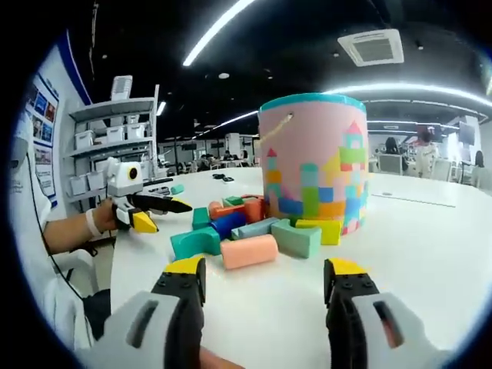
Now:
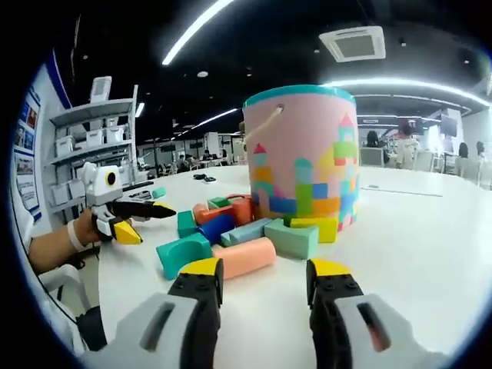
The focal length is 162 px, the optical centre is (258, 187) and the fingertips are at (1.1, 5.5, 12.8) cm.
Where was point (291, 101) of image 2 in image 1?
[300, 108]
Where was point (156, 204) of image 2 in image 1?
[174, 199]
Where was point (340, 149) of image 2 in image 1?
[347, 155]
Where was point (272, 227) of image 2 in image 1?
[278, 226]
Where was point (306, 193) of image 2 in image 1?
[312, 196]
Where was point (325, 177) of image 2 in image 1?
[331, 181]
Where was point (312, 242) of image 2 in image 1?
[314, 242]
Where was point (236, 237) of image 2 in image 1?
[243, 233]
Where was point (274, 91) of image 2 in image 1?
[285, 98]
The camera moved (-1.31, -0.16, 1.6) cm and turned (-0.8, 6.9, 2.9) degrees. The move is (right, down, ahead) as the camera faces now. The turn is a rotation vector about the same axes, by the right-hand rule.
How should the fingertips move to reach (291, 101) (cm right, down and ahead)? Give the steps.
Match in image 1: (300, 108)
Lens distortion: noticeable, but triangulation still works here
Without the rotation = (300, 108) rotated by (0.8, -6.9, -2.9) degrees = (276, 105)
Parallax in x = 276 − 291 = -15 px
Pixels from centre = 276 − 258 = 18 px
Depth = (focal length × move right − pixels from centre × move ahead) / parallax = (162 × (-1.31) − 18 × 1.6) / (-15) = (-212.22 − 28.8) / (-15) = -241.02 / (-15) = 16.1 cm
Right of the camera ≈ 3.8 cm
Down from the camera ≈ -9.8 cm
Offset = (right, down, depth) − fingertips = (3.8, -9.8, 16.1) − (1.1, 5.5, 12.8) = (2.7, -15.3, 3.3) cm
Between the fingers? no
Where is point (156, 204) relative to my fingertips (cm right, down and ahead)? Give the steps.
Match in image 1: (174, 199)
Lens distortion: too large to triangulate
Depth ≈ 25.9 cm
Right of the camera ≈ -19.1 cm
Down from the camera ≈ 3.0 cm
Offset = (right, down, depth) − fingertips = (-19.1, 3.0, 25.9) − (1.1, 5.5, 12.8) = (-20.2, -2.5, 13.1) cm
Between the fingers? no
